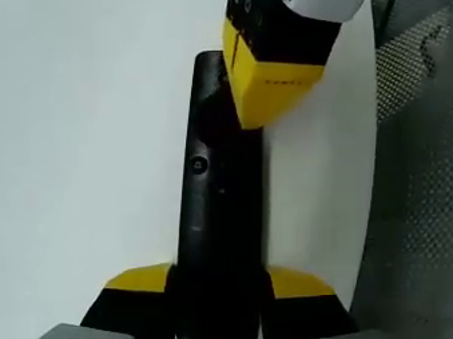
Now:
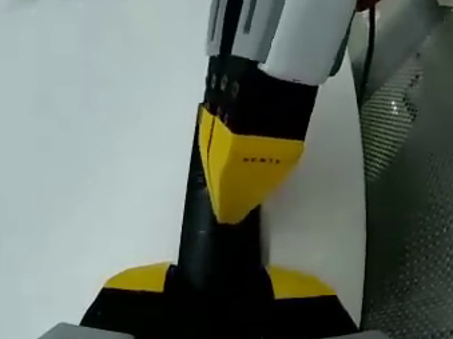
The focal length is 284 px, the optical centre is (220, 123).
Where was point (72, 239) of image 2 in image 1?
[68, 230]
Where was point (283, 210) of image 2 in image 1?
[293, 195]
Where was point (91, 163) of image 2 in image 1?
[76, 136]
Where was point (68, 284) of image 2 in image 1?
[71, 279]
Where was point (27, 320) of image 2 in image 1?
[39, 316]
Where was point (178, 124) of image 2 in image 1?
[173, 80]
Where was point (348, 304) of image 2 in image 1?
[346, 299]
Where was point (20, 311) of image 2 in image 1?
[31, 307]
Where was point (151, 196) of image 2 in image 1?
[146, 178]
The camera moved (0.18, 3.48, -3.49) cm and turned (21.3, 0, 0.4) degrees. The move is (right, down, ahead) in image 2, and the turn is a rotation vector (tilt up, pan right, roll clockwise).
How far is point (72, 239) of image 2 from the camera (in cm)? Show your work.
In image 1: (68, 230)
Lens distortion: too large to triangulate
Depth by eye ~ 13.2 cm
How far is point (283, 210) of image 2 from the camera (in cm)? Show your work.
In image 1: (293, 195)
Lens distortion: small
Without the rotation = (293, 195) rotated by (-21.3, 0, -0.4) degrees = (308, 325)
Shift in y = 325 - 210 = 115 px
Pixels from centre = 325 - 123 = 202 px
Depth = (focal length * move down - pixels from centre * move ahead) / shift = (284 * 3.48 - 202 * (-3.49)) / 115 = (988.32 - (-704.98)) / 115 = 1693.3 / 115 = 14.7 cm
